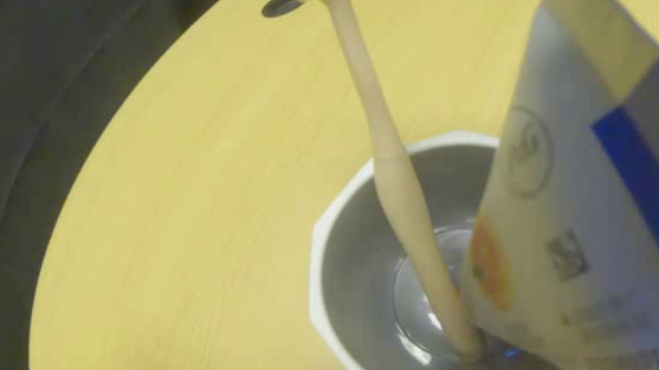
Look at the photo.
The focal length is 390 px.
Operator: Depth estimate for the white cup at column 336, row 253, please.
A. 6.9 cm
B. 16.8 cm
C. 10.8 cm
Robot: C
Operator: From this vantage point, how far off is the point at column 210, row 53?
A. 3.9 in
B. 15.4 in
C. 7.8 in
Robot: B
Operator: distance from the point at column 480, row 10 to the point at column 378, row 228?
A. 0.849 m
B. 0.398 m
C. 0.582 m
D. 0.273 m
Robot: D
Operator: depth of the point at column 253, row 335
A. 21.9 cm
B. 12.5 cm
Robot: A
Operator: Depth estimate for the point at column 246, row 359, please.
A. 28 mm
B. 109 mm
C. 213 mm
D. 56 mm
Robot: C
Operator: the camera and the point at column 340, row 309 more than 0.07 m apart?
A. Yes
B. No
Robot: A
